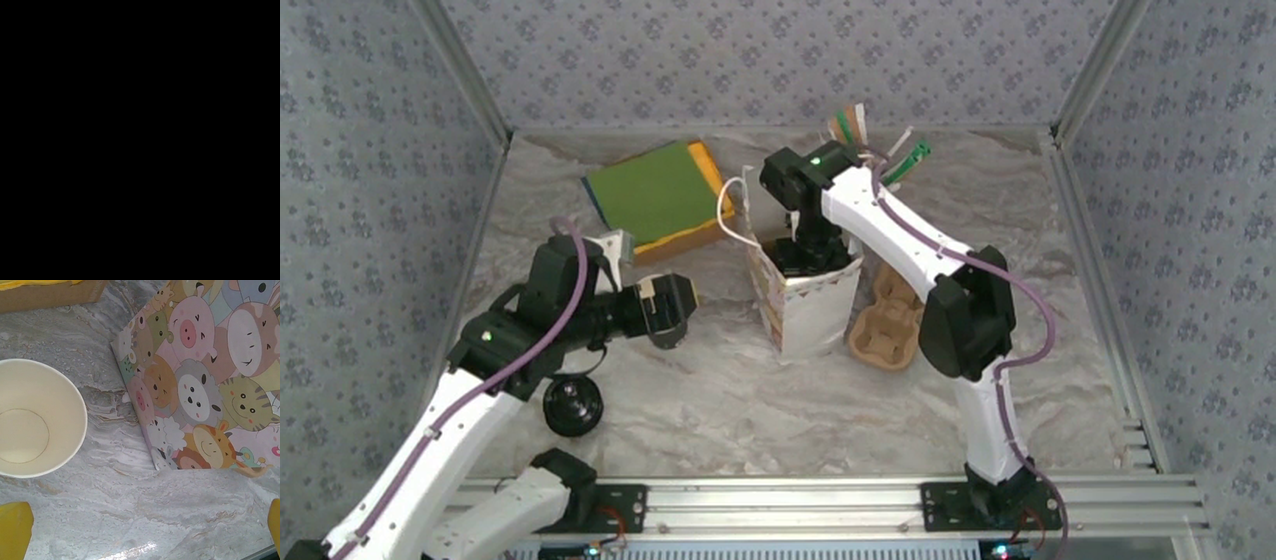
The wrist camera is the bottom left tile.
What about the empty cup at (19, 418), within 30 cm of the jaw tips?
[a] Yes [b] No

a

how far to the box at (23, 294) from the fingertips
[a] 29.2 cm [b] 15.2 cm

a

